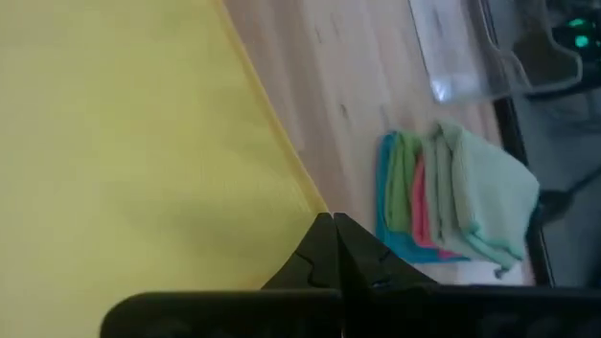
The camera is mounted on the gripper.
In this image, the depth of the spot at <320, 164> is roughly 29.6 cm.
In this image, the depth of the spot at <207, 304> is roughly 3.5 cm.
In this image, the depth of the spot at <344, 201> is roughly 30.6 cm.
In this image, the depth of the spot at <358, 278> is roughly 6.9 cm.
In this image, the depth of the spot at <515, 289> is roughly 3.6 cm.
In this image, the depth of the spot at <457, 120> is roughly 41.3 cm.
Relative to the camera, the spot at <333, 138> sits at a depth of 30.7 cm.
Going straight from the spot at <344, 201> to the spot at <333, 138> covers 6.3 cm.
